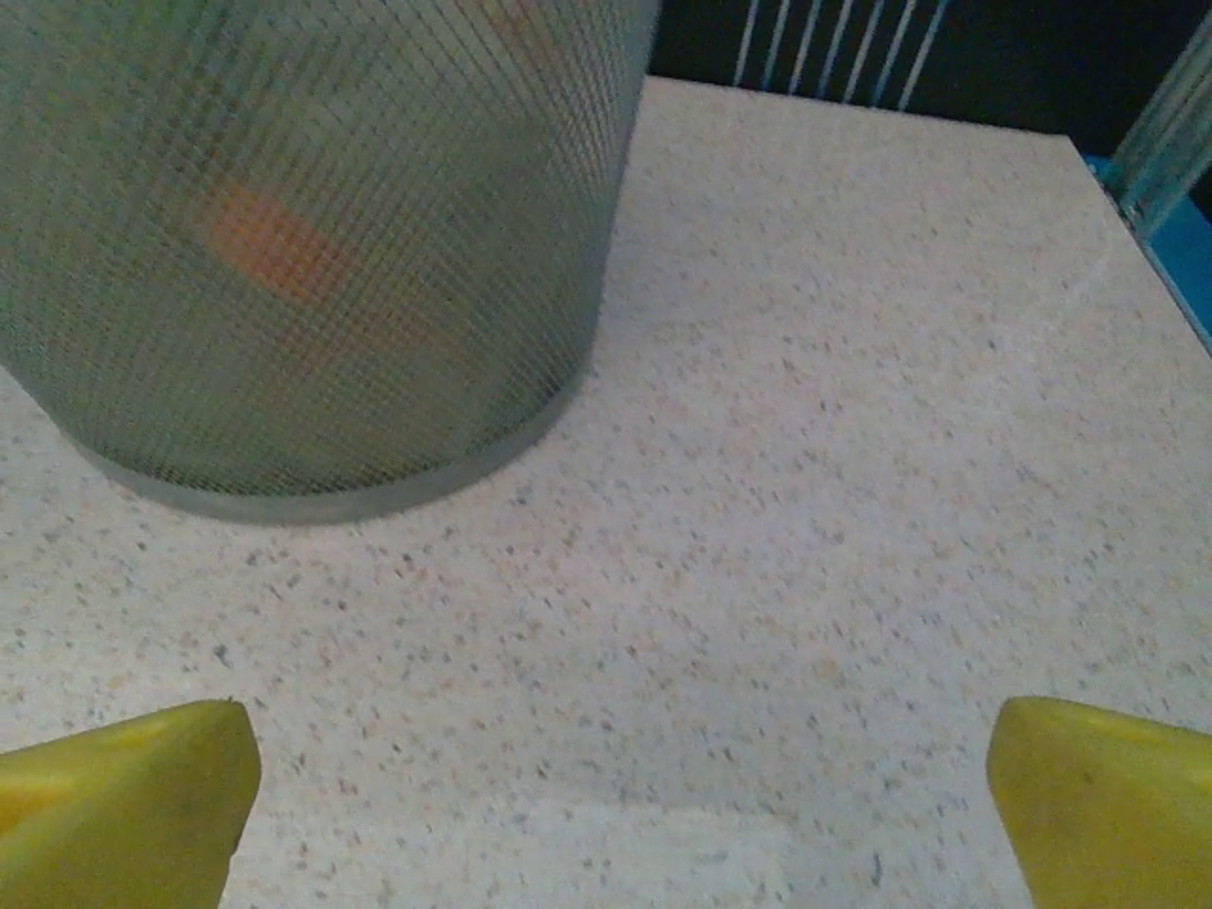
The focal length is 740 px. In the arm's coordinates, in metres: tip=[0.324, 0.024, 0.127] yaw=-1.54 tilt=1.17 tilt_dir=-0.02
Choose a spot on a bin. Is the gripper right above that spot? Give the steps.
Bin: at (322, 245)
Going straight down, the gripper lands: below the image
Offset right in the image ≈ -0.063 m
Offset up in the image ≈ 0.102 m
Image right, in the arm's axes = (cos(yaw), sin(yaw)) = (cos(-1.54), sin(-1.54)) = (0.031, -1.000)
Image up, in the arm's axes = (-sin(yaw), cos(yaw)) = (1.000, 0.031)
Move = offset right × image right + offset up × image up = -0.063 × (0.031, -1.000) + 0.102 × (1.000, 0.031) = (0.100, 0.066) m
New position = tip + move = (0.324, 0.024) + (0.100, 0.066) = (0.424, 0.090) m
Length of the move = √(0.100² + 0.066²) = 0.120 m
Lined up (within 0.02 m)? 0.120 ≥ 0.02, so no
